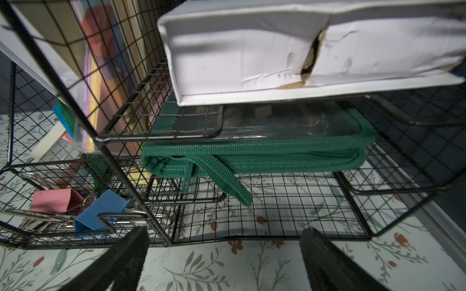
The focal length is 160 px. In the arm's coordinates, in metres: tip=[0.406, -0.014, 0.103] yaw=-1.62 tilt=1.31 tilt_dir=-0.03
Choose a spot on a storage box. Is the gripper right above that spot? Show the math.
Storage box: at (245, 51)
Spot straight below the gripper: (232, 277)
Error right in the picture ≈ 0.013 m
Error up in the picture ≈ 0.054 m
Picture right, in the arm's axes = (cos(yaw), sin(yaw)) = (cos(-1.62), sin(-1.62)) = (-0.049, -0.999)
Picture up, in the arm's axes = (-sin(yaw), cos(yaw)) = (0.999, -0.049)
Move = error right × picture right + error up × picture up = 0.013 × (-0.049, -0.999) + 0.054 × (0.999, -0.049) = (0.053, -0.016) m
Goal = tip + move = (0.406, -0.014) + (0.053, -0.016) = (0.459, -0.030) m
Distance to move = √(0.053² + (-0.016)²) = 0.055 m
Lined up (within 0.02 m)? 0.055 ≥ 0.02, so no
